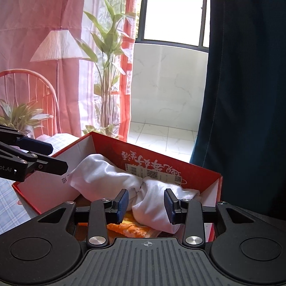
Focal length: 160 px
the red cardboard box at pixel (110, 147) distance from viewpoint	36.7 cm
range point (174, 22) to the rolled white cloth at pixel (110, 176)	202.7 cm
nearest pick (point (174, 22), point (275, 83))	point (275, 83)
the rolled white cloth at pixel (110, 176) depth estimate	28.5 cm
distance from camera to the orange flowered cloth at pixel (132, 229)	22.9 cm
